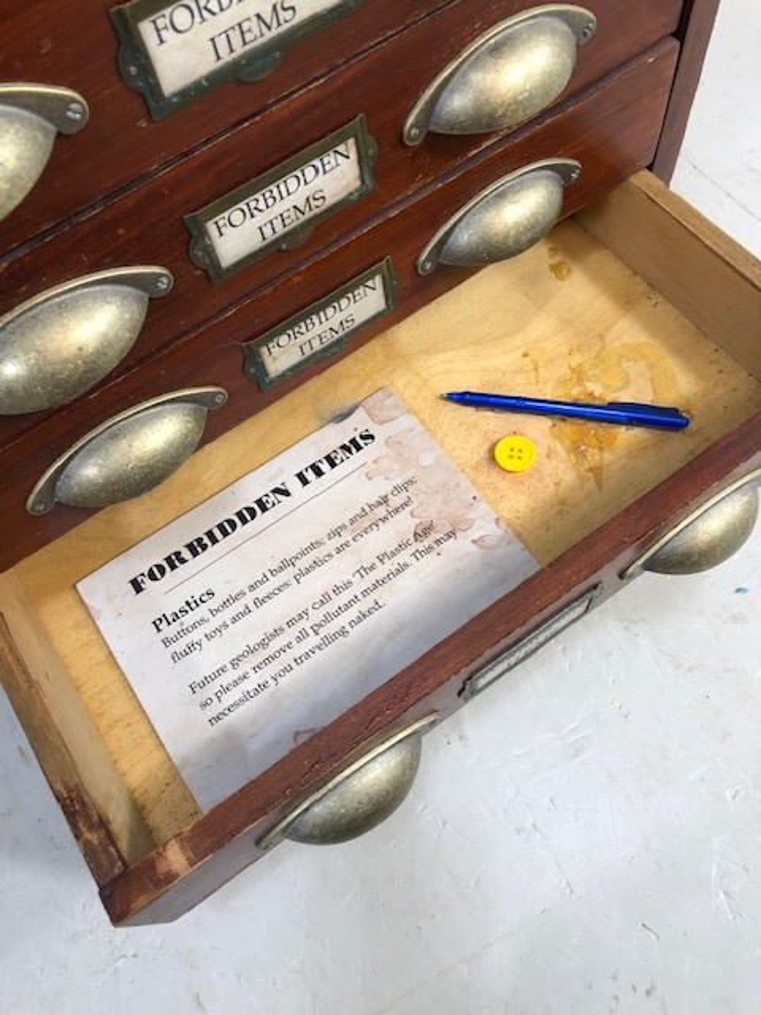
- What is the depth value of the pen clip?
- about 85.0 cm
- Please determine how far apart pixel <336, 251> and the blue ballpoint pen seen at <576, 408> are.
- about 17.0 cm
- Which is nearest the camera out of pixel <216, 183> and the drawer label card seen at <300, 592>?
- pixel <216, 183>
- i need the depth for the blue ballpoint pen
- about 85.4 cm
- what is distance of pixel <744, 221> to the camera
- about 101.4 cm
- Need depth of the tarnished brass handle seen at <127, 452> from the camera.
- about 74.9 cm
